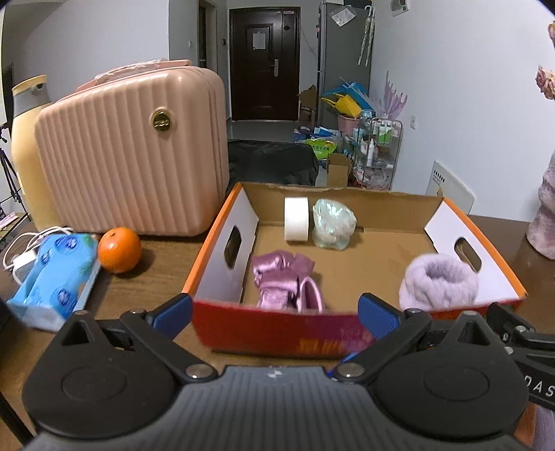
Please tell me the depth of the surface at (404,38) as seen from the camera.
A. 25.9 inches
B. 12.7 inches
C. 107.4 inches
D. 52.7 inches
D
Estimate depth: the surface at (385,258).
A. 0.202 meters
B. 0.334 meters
B
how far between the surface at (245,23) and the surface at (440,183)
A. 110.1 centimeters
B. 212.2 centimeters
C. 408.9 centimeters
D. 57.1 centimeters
C
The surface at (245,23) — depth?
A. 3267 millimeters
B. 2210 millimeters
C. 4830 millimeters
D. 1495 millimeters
A
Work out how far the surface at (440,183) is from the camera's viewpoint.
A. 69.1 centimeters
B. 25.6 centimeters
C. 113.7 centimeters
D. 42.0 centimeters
C
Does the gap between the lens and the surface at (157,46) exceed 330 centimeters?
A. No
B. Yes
A
